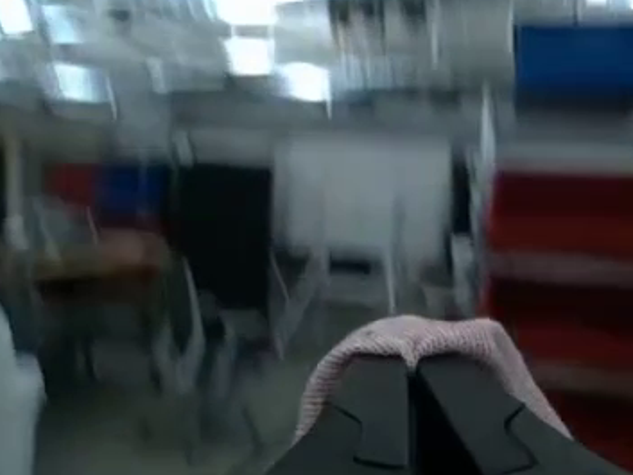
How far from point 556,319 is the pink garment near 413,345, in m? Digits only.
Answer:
1.91
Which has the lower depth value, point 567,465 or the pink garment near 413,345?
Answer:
point 567,465
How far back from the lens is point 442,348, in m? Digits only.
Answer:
0.10
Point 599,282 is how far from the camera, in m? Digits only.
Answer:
1.71
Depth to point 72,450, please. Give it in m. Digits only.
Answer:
3.03
